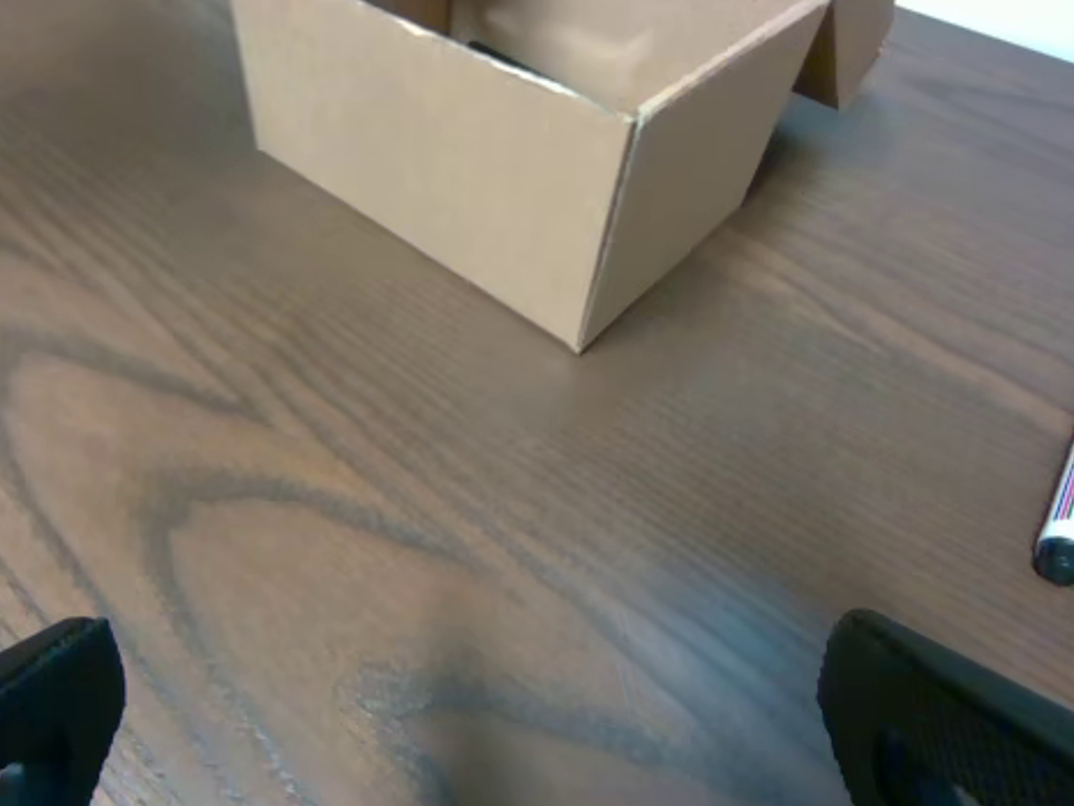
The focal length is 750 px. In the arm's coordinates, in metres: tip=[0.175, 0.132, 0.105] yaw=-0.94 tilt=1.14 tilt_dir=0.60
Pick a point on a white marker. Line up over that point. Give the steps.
White marker: at (1072, 539)
Where the gripper would land: below the image
Offset right in the image ≈ 0.199 m
Offset up in the image ≈ 0.084 m
Image right, in the arm's axes = (cos(yaw), sin(yaw)) = (cos(-0.94), sin(-0.94)) = (0.590, -0.808)
Image up, in the arm's axes = (-sin(yaw), cos(yaw)) = (0.808, 0.590)
Move = offset right × image right + offset up × image up = 0.199 × (0.590, -0.808) + 0.084 × (0.808, 0.590) = (0.185, -0.111) m
Target = tip + move = (0.175, 0.132) + (0.185, -0.111) = (0.360, 0.021) m
Length of the move = √(0.185² + (-0.111)²) = 0.216 m
Already lined up (within 0.02 m)? 0.216 ≥ 0.02, so no
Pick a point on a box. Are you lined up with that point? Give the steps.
Box: at (532, 121)
Where the gripper would land: below the image
Offset right in the image ≈ 0.022 m
Offset up in the image ≈ 0.182 m
Image right, in the arm's axes = (cos(yaw), sin(yaw)) = (cos(-0.94), sin(-0.94)) = (0.590, -0.808)
Image up, in the arm's axes = (-sin(yaw), cos(yaw)) = (0.808, 0.590)
Move = offset right × image right + offset up × image up = 0.022 × (0.590, -0.808) + 0.182 × (0.808, 0.590) = (0.160, 0.090) m
Target = tip + move = (0.175, 0.132) + (0.160, 0.090) = (0.335, 0.222) m
Length of the move = √(0.160² + 0.090²) = 0.184 m
Lined up (within 0.02 m)? 0.184 ≥ 0.02, so no
